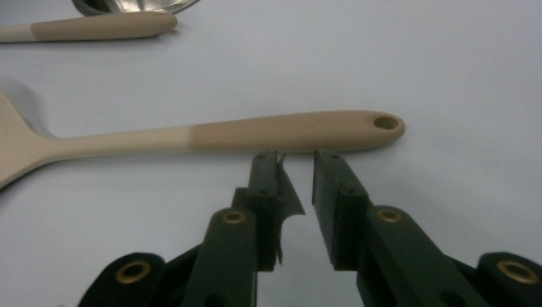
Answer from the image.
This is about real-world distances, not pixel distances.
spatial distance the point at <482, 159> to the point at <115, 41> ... 27 cm
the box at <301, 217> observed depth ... not visible
